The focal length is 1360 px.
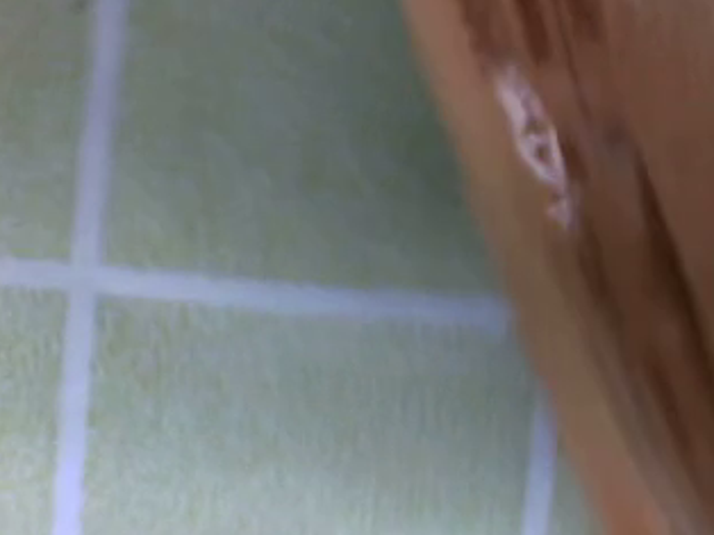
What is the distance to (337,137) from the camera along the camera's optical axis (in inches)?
5.35

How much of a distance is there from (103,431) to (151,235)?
0.020 metres

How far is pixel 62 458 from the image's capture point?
0.444 ft

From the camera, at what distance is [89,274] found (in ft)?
0.441

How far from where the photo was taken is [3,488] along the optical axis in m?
0.135

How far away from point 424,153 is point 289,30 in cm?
1.8

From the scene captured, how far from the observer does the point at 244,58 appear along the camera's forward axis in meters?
0.134

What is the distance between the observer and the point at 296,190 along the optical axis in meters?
0.136

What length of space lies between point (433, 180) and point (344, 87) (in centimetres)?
1.3

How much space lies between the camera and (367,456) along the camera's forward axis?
5.46 inches

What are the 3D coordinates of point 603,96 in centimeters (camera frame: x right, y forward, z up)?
(2.2, 12.6, 1.5)

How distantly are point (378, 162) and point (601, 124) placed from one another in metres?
0.023

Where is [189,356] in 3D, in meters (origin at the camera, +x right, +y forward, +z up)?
(-0.017, 0.136, -0.009)

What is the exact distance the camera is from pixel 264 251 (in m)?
0.136

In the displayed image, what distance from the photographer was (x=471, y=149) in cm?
13.2

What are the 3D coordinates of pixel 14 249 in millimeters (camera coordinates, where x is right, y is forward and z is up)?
(-34, 133, 2)

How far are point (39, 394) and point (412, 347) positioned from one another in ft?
0.124

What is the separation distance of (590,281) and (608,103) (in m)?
0.016
